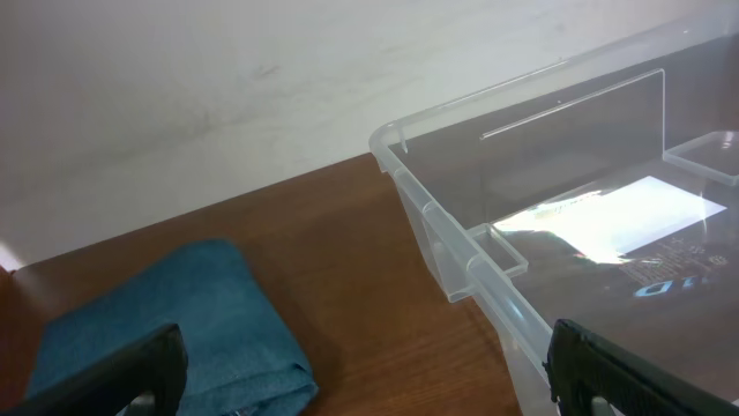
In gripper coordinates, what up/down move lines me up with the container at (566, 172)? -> Down by 59 millimeters
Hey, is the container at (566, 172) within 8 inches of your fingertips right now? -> No
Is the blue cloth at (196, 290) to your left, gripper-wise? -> Yes
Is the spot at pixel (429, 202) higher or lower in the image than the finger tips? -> Higher
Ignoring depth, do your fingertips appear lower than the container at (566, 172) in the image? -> Yes
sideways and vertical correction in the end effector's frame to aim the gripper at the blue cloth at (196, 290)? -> Left by 155 millimeters, down by 140 millimeters
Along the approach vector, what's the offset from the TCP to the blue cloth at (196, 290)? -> 196 millimeters
